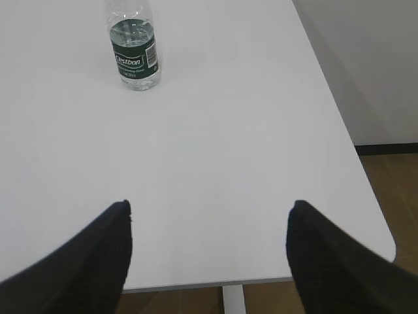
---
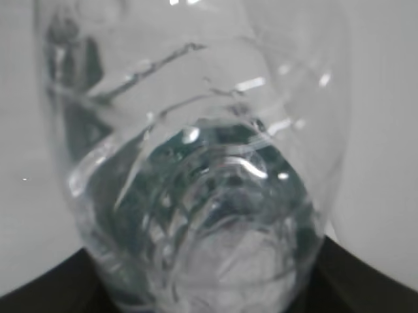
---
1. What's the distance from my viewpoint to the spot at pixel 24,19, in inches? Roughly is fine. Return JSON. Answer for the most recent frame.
{"answer_in": 9}
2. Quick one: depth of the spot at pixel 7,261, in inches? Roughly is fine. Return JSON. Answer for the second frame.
{"answer_in": 7}
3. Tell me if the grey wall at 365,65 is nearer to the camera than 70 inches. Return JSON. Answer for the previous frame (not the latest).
{"answer": true}
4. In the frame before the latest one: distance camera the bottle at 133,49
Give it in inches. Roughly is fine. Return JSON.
{"answer_in": 16}
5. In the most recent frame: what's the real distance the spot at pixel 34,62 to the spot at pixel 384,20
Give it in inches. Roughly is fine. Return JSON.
{"answer_in": 17}
